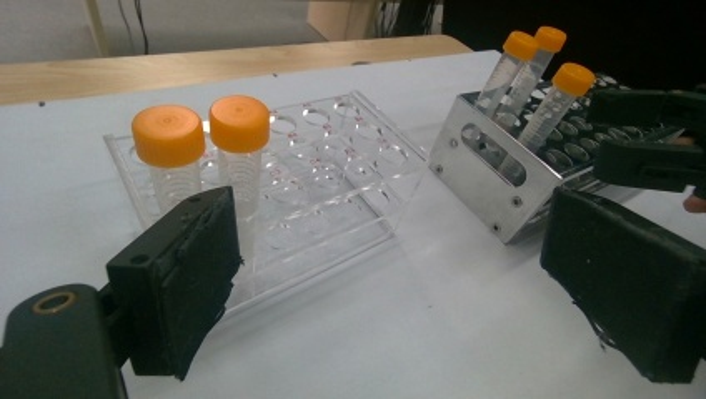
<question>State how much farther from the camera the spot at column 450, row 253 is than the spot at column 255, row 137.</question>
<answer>About 14.0 centimeters.</answer>
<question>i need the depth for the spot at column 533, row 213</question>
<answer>About 25.9 centimeters.</answer>
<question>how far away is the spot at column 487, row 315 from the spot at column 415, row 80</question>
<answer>About 31.0 centimeters.</answer>
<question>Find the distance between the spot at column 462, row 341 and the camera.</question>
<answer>About 21.8 centimeters.</answer>
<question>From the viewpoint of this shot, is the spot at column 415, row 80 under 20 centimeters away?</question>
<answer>No.</answer>
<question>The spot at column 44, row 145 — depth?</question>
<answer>About 25.1 centimeters.</answer>
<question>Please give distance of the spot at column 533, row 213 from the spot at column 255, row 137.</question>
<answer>About 21.3 centimeters.</answer>
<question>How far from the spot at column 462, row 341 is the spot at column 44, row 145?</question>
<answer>About 31.0 centimeters.</answer>
